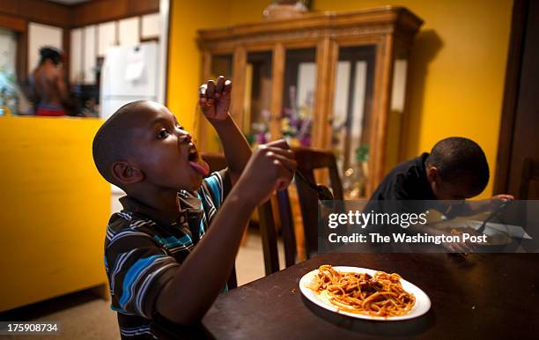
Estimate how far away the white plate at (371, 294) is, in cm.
68.3
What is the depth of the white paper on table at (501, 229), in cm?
128.6
